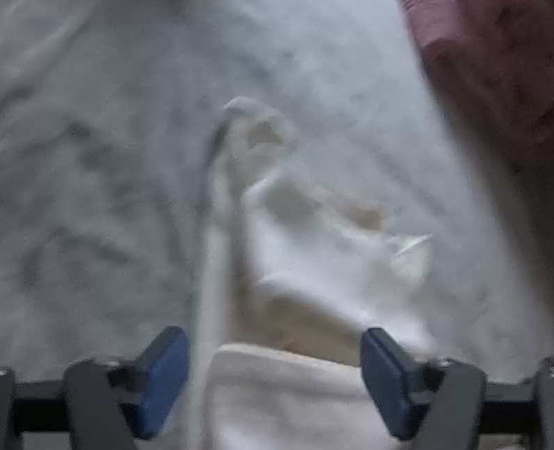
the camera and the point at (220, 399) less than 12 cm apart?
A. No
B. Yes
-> A
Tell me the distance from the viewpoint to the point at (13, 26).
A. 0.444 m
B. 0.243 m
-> B
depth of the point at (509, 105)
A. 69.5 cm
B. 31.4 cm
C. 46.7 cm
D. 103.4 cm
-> D
